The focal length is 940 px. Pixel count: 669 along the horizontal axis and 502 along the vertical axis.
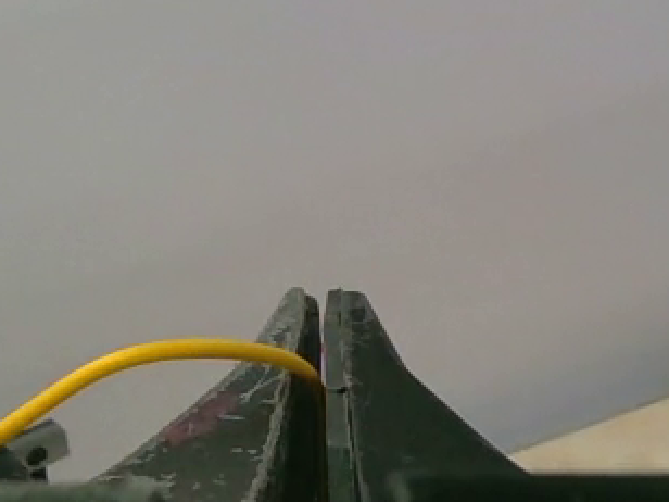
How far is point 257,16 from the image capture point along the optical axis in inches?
25.60

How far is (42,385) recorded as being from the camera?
74.2cm

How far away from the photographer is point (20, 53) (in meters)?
0.625

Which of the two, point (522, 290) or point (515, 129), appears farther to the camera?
point (522, 290)

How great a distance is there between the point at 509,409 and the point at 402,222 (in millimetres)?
225

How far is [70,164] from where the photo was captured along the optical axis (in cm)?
66.7

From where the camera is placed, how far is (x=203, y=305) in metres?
0.742

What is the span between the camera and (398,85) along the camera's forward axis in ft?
2.294

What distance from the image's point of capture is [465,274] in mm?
788

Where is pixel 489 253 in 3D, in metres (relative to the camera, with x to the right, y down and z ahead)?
(0.129, 0.001, 0.784)

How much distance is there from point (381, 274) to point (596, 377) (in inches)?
9.72

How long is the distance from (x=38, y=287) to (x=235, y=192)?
162 mm

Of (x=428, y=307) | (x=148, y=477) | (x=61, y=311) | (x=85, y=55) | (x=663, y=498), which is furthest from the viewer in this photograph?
(x=428, y=307)

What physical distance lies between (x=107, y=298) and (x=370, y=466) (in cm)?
66.5

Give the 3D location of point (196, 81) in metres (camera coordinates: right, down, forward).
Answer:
(-0.098, -0.120, 0.661)

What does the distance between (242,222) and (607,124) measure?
30.6 centimetres

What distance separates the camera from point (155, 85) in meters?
0.655

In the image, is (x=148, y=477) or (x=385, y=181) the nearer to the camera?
(x=148, y=477)

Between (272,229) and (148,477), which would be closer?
(148,477)

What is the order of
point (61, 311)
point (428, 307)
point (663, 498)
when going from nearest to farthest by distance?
point (663, 498), point (61, 311), point (428, 307)

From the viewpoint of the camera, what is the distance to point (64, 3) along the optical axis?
0.616 meters

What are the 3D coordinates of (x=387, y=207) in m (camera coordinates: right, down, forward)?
(0.042, -0.035, 0.742)

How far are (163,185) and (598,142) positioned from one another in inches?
13.81
